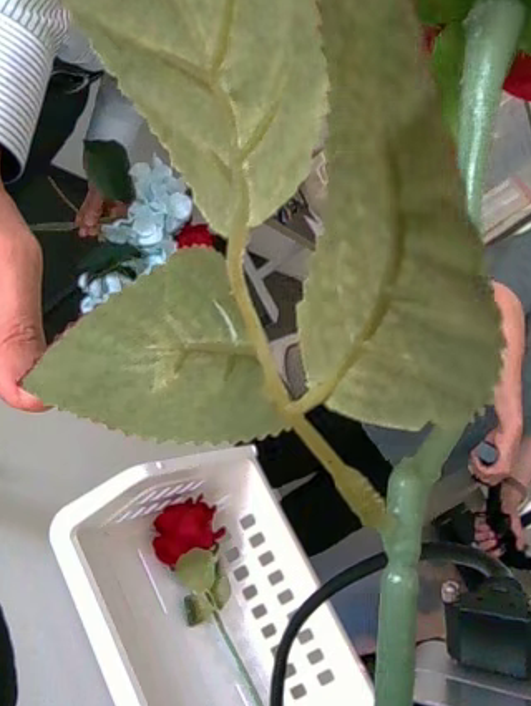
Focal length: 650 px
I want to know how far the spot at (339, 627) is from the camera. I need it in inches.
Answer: I'd say 31.7 in.
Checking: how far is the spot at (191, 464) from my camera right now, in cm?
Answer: 72.5 cm or so.
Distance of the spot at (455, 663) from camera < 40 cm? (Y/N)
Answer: Y
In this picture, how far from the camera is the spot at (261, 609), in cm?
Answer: Depth: 82.9 cm.
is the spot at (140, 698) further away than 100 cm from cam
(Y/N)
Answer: N
